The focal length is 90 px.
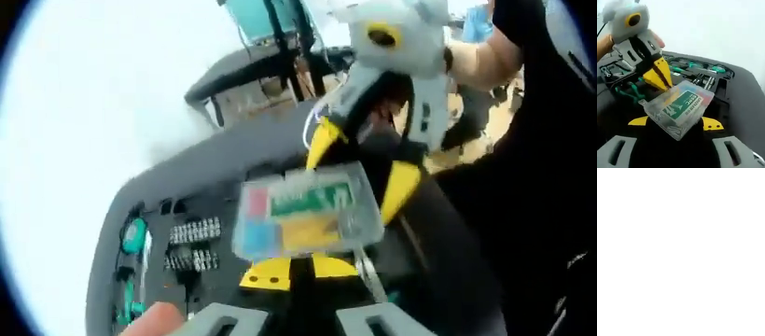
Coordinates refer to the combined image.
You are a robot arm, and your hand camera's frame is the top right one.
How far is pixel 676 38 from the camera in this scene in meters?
0.674

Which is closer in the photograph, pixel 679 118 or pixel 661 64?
pixel 679 118

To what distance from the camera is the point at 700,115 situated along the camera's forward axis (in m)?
0.125

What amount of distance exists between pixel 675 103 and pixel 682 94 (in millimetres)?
24

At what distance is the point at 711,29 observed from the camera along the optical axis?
0.500 m

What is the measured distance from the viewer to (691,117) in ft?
0.387

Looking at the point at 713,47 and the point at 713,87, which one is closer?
the point at 713,87

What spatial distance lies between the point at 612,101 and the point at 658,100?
11.5 cm

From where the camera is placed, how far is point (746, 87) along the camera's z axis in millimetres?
251

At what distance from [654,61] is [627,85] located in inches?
4.72

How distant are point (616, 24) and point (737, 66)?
0.618m

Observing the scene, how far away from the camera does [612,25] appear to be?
7.5 centimetres

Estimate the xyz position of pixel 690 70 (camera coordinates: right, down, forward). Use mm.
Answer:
(35, -51, 313)

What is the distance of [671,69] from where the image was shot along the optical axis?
313mm

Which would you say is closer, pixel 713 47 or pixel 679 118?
pixel 679 118

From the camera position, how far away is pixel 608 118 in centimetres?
10.8

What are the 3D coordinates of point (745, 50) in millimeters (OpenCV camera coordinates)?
(460, -223, 441)

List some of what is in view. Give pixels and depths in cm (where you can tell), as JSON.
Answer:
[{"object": "clear plastic parts box", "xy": [679, 106]}, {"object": "black toolbox", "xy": [741, 95], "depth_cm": 20.4}]
